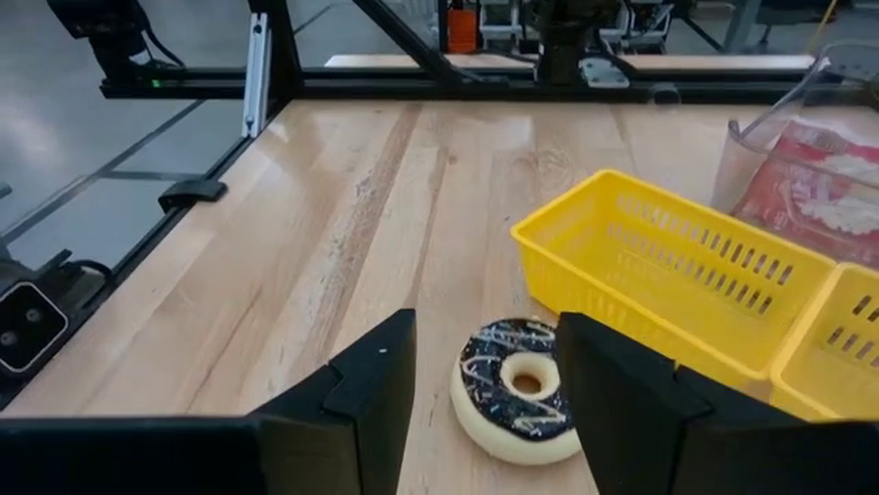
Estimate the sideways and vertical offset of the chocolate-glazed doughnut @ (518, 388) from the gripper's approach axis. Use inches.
Right: 1.2 inches, down: 3.8 inches
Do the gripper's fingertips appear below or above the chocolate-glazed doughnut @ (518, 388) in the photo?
Above
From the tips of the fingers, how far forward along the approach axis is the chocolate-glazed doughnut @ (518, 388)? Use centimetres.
About 10.1 centimetres
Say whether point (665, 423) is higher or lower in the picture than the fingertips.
Lower
